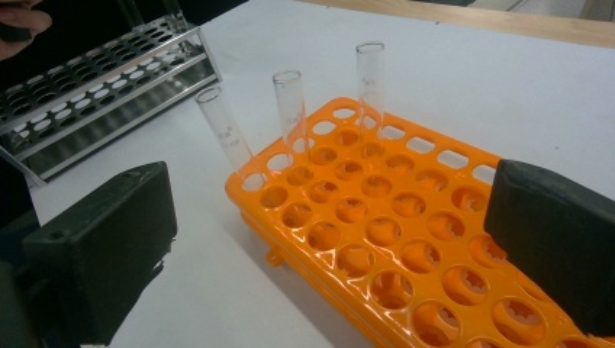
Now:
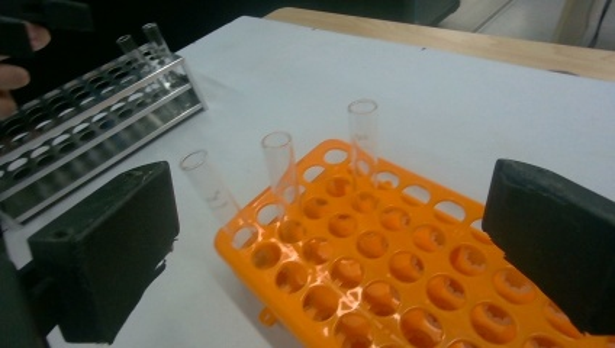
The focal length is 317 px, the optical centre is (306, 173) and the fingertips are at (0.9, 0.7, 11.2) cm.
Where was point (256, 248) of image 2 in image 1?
[265, 191]
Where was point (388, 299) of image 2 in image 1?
[391, 243]
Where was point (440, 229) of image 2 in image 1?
[443, 174]
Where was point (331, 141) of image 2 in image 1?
[341, 99]
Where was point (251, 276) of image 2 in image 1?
[260, 216]
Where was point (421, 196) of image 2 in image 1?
[426, 147]
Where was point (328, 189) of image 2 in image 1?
[336, 140]
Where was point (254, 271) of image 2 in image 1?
[263, 211]
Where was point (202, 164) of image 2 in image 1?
[215, 98]
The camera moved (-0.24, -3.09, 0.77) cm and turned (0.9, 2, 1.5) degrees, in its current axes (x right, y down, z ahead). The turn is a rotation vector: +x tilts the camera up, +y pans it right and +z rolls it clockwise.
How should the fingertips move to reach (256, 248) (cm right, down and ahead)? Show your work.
In image 1: (265, 191)
Lens distortion: small
With the camera's turn undone = (265, 191) rotated by (-0.9, -2, -1.5) degrees = (254, 197)
Shift in y = 197 - 248 = -51 px
Pixels from centre = 197 - 173 = 24 px
Depth = (focal length * move down - pixels from centre * move ahead) / shift = (317 * (-3.09) - 24 * 0.77) / (-51) = (-979.53 - 18.48) / (-51) = -998.01 / (-51) = 19.6 cm
Right of the camera = (x - centre x) * depth / focal length = (256 - 306) * 19.6 / 317 = -3.1 cm
Down from the camera = (y - centre y) * depth / focal length = (248 - 173) * 19.6 / 317 = 4.6 cm
Offset = (right, down, depth) - fingertips = (-3.1, 4.6, 19.6) - (0.9, 0.7, 11.2) = (-4.0, 3.9, 8.4) cm
Between the fingers? no
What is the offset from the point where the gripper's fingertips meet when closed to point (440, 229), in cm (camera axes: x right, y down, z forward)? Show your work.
In image 1: (443, 174)
Lens distortion: small
With the camera's turn undone = (443, 174) rotated by (-0.9, -2, -1.5) degrees = (430, 176)
Shift in y = 176 - 229 = -53 px
Pixels from centre = 176 - 173 = 3 px
Depth = (focal length * move down - pixels from centre * move ahead) / shift = (317 * (-3.09) - 3 * 0.77) / (-53) = (-979.53 - 2.31) / (-53) = -981.84 / (-53) = 18.5 cm
Right of the camera = (x - centre x) * depth / focal length = (440 - 306) * 18.5 / 317 = 7.8 cm
Down from the camera = (y - centre y) * depth / focal length = (229 - 173) * 18.5 / 317 = 3.3 cm
Offset = (right, down, depth) - fingertips = (7.8, 3.3, 18.5) - (0.9, 0.7, 11.2) = (6.9, 2.6, 7.3) cm
Between the fingers? no
